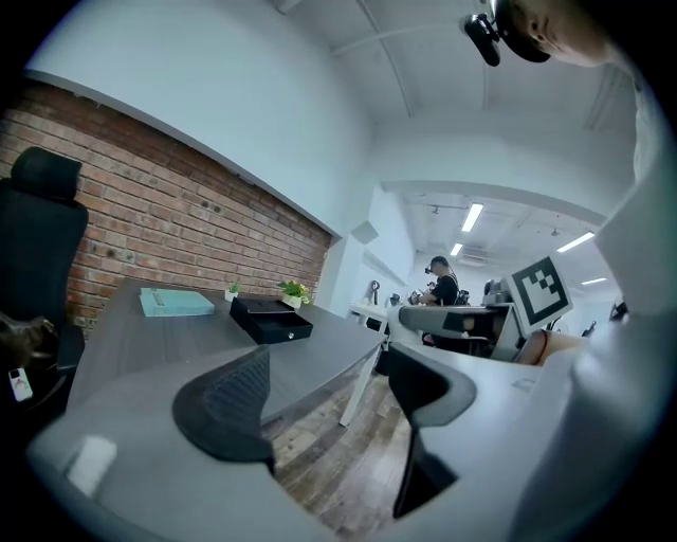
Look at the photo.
**Question:** Which is more close to camera, the black box seen at (272, 317) or point (209, 349)?
[A] point (209, 349)
[B] the black box seen at (272, 317)
**Answer:** [A]

**Question:** I want to know how far point (458, 268) is from the camera.
[A] 5077 mm
[B] 2680 mm
[C] 1415 mm
**Answer:** [A]

**Question:** Which object has the greater depth, point (318, 146) or point (282, 156)?
[A] point (282, 156)
[B] point (318, 146)
**Answer:** [B]

**Question:** How far away from the viewer does point (378, 396) sit?
[A] 1349 mm
[B] 2251 mm
**Answer:** [A]

**Question:** Quick one: depth of point (486, 273)?
[A] 2169 mm
[B] 4553 mm
[C] 1033 mm
**Answer:** [B]

**Question:** Work out how far the black box seen at (272, 317) is from point (374, 187).
[A] 3228 mm
[B] 1506 mm
**Answer:** [B]

**Question:** Give me the depth of point (374, 187).
[A] 2194 mm
[B] 1031 mm
[C] 3201 mm
[D] 1504 mm
**Answer:** [D]

**Question:** How far is point (282, 156) located from point (378, 396)?
[A] 2182 mm
[B] 4025 mm
**Answer:** [A]

